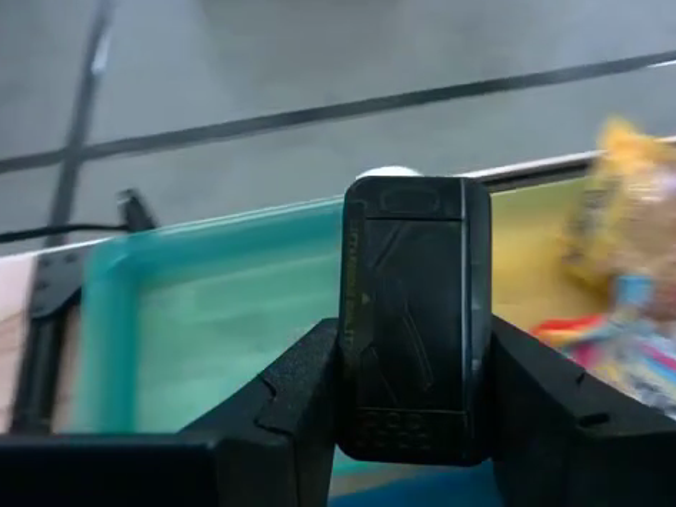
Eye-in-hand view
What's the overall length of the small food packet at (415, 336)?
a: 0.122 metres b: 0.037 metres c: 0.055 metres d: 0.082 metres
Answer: c
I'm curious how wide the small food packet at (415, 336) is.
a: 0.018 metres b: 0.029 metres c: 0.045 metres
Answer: b
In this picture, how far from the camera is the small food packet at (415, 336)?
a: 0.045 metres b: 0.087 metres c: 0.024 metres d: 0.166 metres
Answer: b
